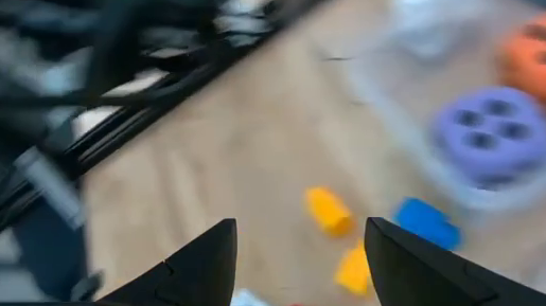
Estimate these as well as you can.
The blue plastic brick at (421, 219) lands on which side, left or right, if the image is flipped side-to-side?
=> Left.
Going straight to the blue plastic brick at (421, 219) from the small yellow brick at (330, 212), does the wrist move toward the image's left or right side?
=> Right.
